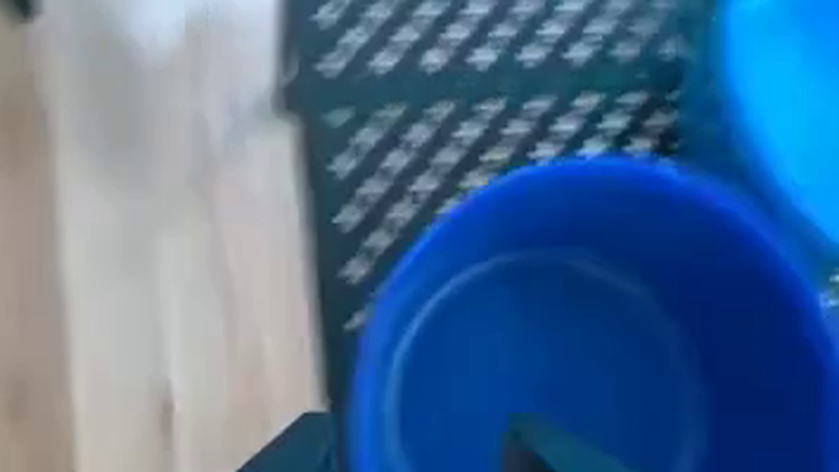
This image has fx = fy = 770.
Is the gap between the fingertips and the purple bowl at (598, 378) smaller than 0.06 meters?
No

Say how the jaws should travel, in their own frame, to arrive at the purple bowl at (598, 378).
Right by 0.062 meters, then down by 0.041 meters, then forward by 0.107 meters

